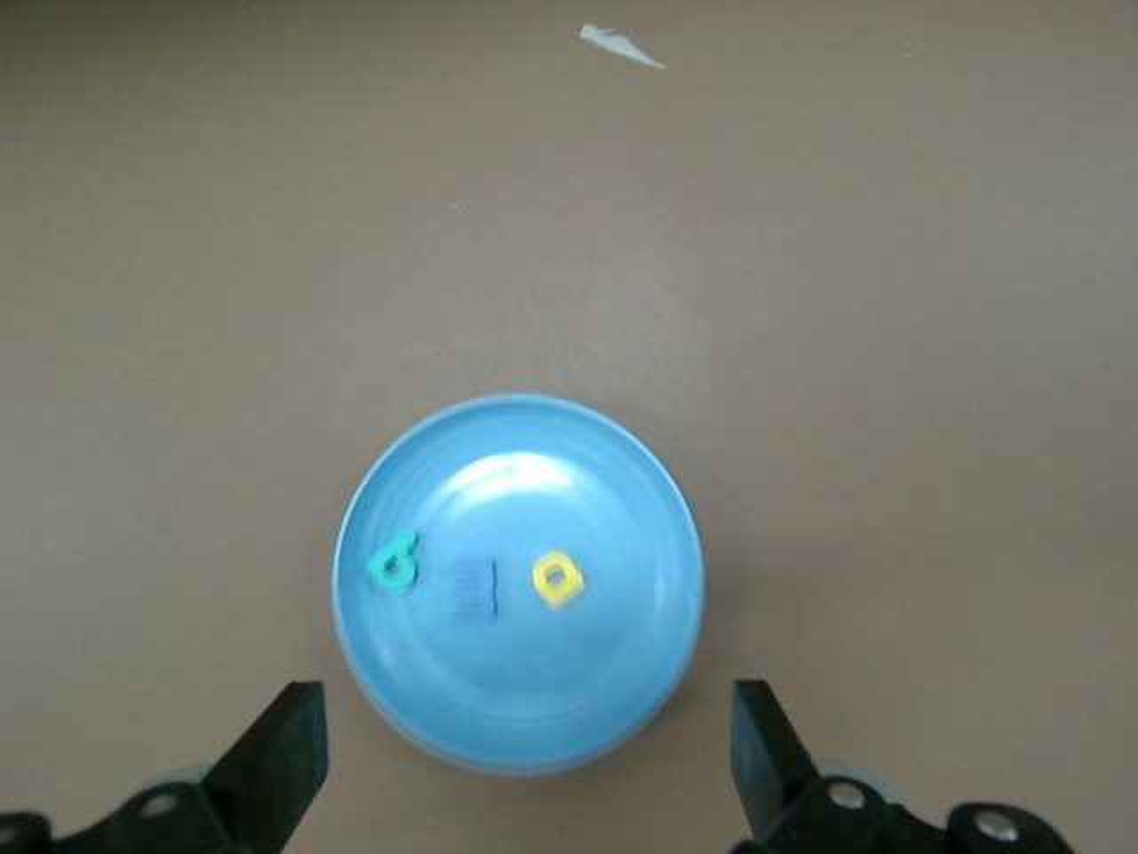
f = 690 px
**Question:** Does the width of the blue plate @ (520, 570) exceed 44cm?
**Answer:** no

